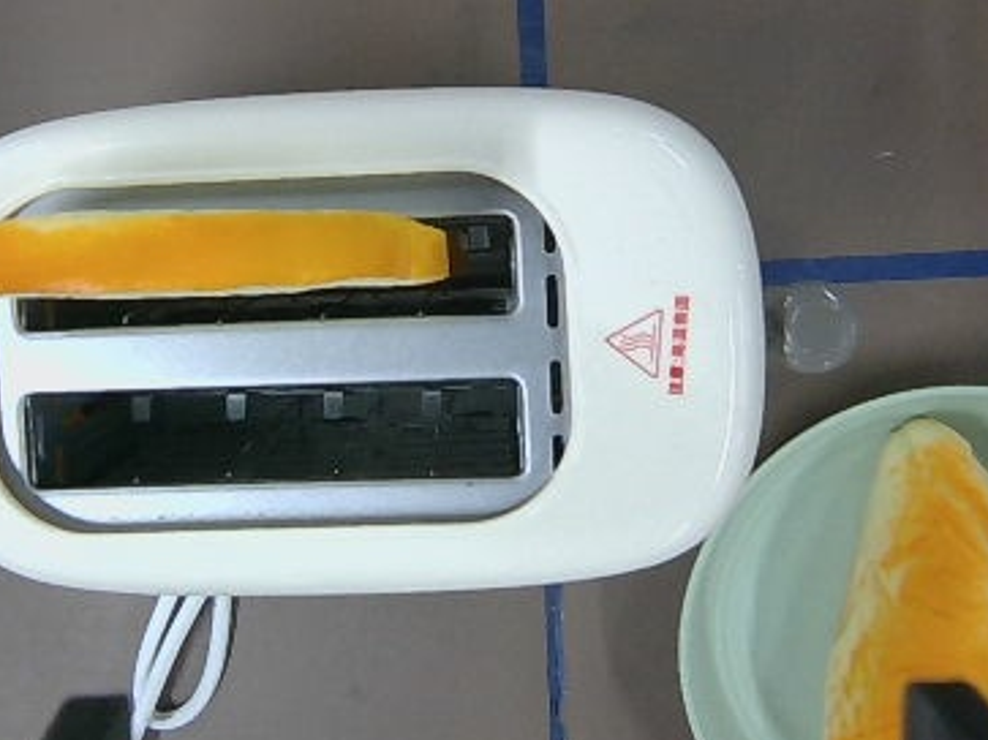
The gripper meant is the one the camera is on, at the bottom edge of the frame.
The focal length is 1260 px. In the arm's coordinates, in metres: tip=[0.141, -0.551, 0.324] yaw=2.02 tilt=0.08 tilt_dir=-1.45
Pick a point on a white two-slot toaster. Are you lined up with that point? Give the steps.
White two-slot toaster: pixel (630, 452)
Where the gripper would land: (514, 442)
Gap right in the picture ≈ 0.029 m
Gap up in the picture ≈ -0.002 m
Picture right, in the arm's axes = (cos(yaw), sin(yaw)) = (cos(2.02), sin(2.02)) = (-0.434, 0.901)
Picture up, in the arm's axes = (-sin(yaw), cos(yaw)) = (-0.901, -0.434)
Move = gap right * picture right + gap up * picture up = 0.029 * (-0.434, 0.901) + (-0.002) * (-0.901, -0.434) = (-0.011, 0.027) m
Goal = tip + move = (0.141, -0.551) + (-0.011, 0.027) = (0.130, -0.524) m
Distance to move = sqrt((-0.011)^2 + 0.027^2) = 0.029 m
Lined up (within 0.02 m)? 0.029 >= 0.02, so no
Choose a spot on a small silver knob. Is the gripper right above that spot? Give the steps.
Small silver knob: pixel (807, 330)
Where the gripper would land: (514, 442)
Gap right in the picture ≈ 0.077 m
Gap up in the picture ≈ 0.026 m
Picture right, in the arm's axes = (cos(yaw), sin(yaw)) = (cos(2.02), sin(2.02)) = (-0.434, 0.901)
Picture up, in the arm's axes = (-sin(yaw), cos(yaw)) = (-0.901, -0.434)
Move = gap right * picture right + gap up * picture up = 0.077 * (-0.434, 0.901) + 0.026 * (-0.901, -0.434) = (-0.057, 0.058) m
Goal = tip + move = (0.141, -0.551) + (-0.057, 0.058) = (0.084, -0.493) m
Distance to move = sqrt((-0.057)^2 + 0.058^2) = 0.081 m
Lined up (within 0.02 m)? 0.081 >= 0.02, so no
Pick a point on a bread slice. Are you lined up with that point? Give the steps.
Bread slice: pixel (194, 257)
Where the gripper would land: (514, 442)
Gap right in the picture ≈ -0.055 m
Gap up in the picture ≈ 0.056 m
Picture right, in the arm's axes = (cos(yaw), sin(yaw)) = (cos(2.02), sin(2.02)) = (-0.434, 0.901)
Picture up, in the arm's axes = (-sin(yaw), cos(yaw)) = (-0.901, -0.434)
Move = gap right * picture right + gap up * picture up = -0.055 * (-0.434, 0.901) + 0.056 * (-0.901, -0.434) = (-0.027, -0.074) m
Goal = tip + move = (0.141, -0.551) + (-0.027, -0.074) = (0.114, -0.625) m
Distance to move = sqrt((-0.027)^2 + (-0.074)^2) = 0.079 m
Lined up (within 0.02 m)? 0.079 >= 0.02, so no
